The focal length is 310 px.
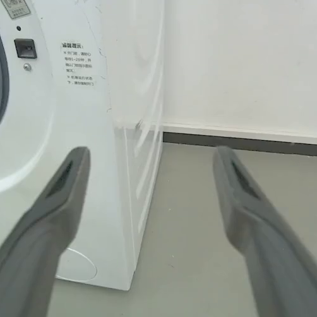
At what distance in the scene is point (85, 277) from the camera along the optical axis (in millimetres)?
591

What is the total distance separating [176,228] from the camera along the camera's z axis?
74.2 centimetres

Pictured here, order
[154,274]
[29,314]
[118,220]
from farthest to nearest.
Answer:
[154,274], [118,220], [29,314]

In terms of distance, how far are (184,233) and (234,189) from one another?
26.00 inches

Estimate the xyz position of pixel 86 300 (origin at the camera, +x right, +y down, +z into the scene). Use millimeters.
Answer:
(-140, 274, 611)

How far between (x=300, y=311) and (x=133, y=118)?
16.76 inches

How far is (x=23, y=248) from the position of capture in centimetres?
7.3

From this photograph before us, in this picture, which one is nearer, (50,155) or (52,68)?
(52,68)

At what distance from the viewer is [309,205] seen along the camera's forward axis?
0.795m

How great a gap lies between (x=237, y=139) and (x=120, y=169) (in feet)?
1.944

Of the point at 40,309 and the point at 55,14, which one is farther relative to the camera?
the point at 55,14

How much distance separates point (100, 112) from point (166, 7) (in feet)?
1.708

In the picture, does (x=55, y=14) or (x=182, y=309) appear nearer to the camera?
(x=55, y=14)

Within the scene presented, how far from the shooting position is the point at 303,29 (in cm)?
73.4

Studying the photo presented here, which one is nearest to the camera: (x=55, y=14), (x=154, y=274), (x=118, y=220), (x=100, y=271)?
(x=55, y=14)

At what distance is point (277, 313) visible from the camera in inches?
2.59

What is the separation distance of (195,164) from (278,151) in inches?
10.04

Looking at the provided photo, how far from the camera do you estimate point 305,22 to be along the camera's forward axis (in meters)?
0.723

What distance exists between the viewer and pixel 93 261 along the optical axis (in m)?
0.550

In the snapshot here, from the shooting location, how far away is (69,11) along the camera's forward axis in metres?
0.284

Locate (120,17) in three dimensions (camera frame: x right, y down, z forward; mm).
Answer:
(-44, -162, 344)

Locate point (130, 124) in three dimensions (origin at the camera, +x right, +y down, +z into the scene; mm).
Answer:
(-43, -52, 457)

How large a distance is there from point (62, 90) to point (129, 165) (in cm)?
17.4
